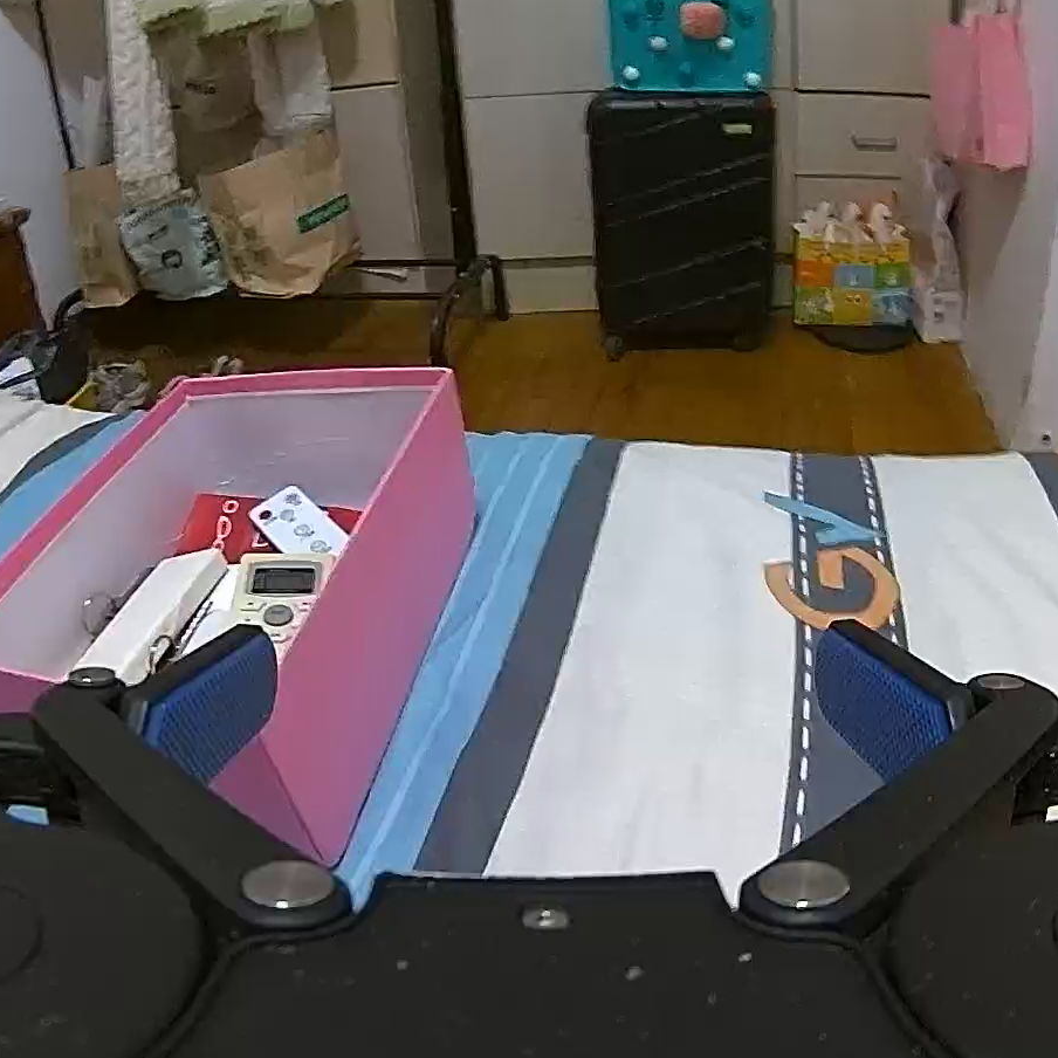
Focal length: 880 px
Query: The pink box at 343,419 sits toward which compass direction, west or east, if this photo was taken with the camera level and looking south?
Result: East.
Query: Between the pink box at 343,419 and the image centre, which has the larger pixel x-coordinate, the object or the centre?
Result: The centre.
